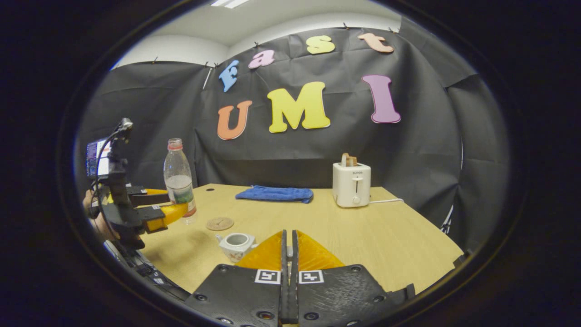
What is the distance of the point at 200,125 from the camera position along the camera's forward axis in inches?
43.17

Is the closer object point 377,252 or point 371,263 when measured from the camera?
point 371,263

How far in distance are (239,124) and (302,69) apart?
598 mm

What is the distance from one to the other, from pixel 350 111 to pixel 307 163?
379 millimetres

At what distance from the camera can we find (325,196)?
2.103ft

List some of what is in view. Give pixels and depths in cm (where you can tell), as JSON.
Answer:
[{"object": "water bottle", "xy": [178, 182]}, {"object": "teapot", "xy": [235, 244]}, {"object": "coaster", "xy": [219, 224], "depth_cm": 38.0}]

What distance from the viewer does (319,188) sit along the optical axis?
751 mm

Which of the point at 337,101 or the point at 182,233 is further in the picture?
the point at 337,101

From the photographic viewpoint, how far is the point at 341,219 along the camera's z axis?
0.407 m

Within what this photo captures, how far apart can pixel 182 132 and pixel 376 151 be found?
150.7 centimetres

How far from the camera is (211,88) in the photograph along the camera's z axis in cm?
107.9

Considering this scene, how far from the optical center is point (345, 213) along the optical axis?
17.47 inches

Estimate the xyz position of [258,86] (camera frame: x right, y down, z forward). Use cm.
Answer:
(-24.4, -65.1, 85.6)

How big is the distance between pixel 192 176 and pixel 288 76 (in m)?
1.230

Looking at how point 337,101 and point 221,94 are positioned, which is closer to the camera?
point 337,101

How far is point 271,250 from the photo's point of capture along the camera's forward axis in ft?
0.326

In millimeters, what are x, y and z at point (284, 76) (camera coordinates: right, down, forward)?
(-50, -666, 762)

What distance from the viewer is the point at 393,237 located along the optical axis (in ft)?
0.816
